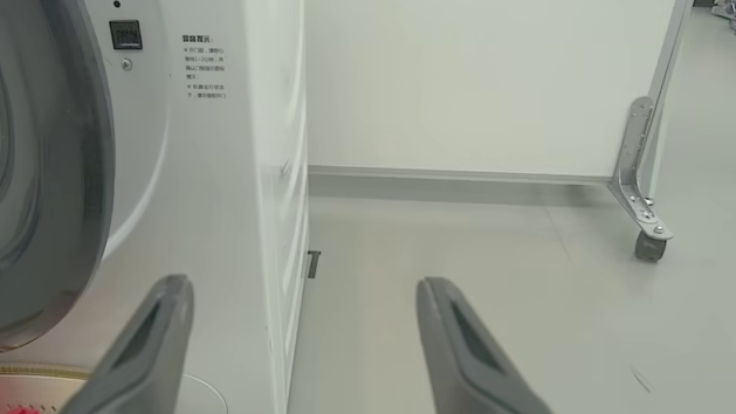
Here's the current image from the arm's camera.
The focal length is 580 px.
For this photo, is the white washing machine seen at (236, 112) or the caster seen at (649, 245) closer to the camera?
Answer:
The white washing machine.
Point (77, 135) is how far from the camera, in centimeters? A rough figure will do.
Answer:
~31 cm.
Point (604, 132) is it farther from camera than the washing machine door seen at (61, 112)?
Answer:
Yep.
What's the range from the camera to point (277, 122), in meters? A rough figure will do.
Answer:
~0.52 m.
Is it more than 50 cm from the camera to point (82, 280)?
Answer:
Nope.
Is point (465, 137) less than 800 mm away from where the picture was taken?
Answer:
Nope.
